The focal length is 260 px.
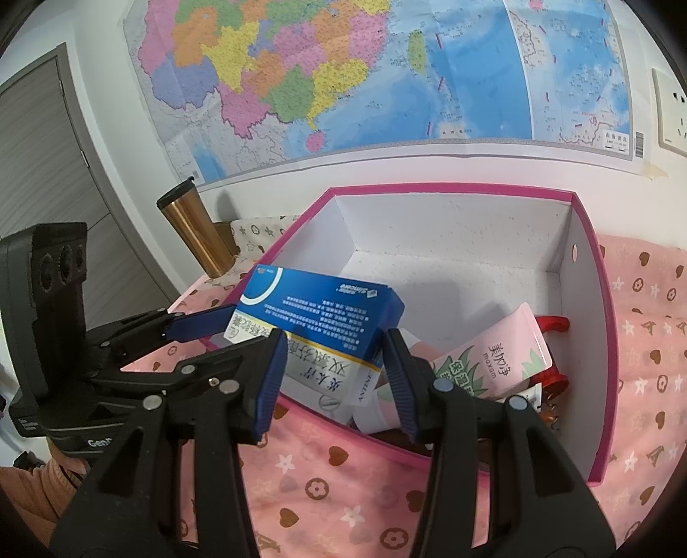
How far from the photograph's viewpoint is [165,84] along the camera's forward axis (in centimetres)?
38.7

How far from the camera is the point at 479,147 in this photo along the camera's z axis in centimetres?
22.8

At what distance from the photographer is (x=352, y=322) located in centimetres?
12.1

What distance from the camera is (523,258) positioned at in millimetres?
243

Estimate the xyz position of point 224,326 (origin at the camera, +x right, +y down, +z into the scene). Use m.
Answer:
(-0.078, 0.041, 0.176)

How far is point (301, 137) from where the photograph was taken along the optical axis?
0.341m

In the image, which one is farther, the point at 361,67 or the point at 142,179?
the point at 142,179

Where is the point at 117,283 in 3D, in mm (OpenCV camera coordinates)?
(-1118, 76, 1031)

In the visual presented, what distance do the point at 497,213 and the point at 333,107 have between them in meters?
0.228

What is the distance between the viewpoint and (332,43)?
0.221 metres

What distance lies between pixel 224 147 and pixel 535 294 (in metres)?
0.543

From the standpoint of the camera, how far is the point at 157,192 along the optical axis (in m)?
0.777

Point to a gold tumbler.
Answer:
(196,227)

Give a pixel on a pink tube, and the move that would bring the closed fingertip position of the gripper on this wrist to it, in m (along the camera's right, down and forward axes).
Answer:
(498, 352), offset (0.109, 0.019, 0.015)

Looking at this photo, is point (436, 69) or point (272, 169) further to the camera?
point (272, 169)

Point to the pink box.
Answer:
(601, 344)

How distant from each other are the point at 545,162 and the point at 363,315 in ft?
0.836

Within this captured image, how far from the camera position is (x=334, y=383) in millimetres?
112

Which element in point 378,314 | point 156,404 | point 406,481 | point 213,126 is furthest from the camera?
point 213,126

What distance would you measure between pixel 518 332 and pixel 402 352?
112mm
